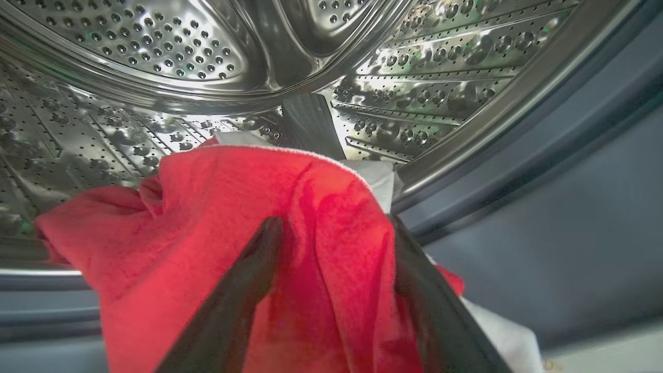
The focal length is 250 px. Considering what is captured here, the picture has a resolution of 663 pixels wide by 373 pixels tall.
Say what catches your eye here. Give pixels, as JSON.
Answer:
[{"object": "red clothes", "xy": [207, 233]}, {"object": "shiny perforated steel drum", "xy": [155, 52]}]

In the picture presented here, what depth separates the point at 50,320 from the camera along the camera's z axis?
126 mm
